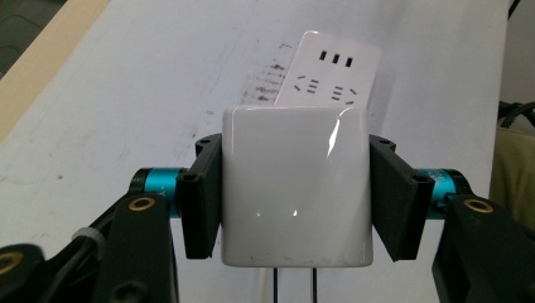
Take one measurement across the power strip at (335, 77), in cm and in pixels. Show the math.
True size: about 8.4 cm
Endpoints: (290, 66), (371, 87)
Apparent size = sqrt((371 - 290)^2 + (87 - 66)^2) = 84 px
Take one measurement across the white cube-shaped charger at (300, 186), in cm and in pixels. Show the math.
True size: about 4.0 cm
Endpoints: (223, 186), (369, 186)
Apparent size = 369 - 223 = 146 px
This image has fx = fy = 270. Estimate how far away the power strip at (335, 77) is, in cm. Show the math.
Distance = focal length * true size / apparent size = 270 * 8.4 / 84 = 27.0 cm
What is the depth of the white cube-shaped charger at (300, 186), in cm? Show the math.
Distance = focal length * true size / apparent size = 270 * 4.0 / 146 = 7.4 cm
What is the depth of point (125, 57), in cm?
34.6
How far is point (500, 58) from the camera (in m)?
0.308
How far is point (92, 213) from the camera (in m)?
0.274
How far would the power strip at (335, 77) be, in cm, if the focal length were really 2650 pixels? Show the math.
Distance = focal length * true size / apparent size = 2650 * 8.4 / 84 = 265.0 cm
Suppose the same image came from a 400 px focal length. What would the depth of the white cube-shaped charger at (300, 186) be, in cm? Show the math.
Distance = focal length * true size / apparent size = 400 * 4.0 / 146 = 11.0 cm
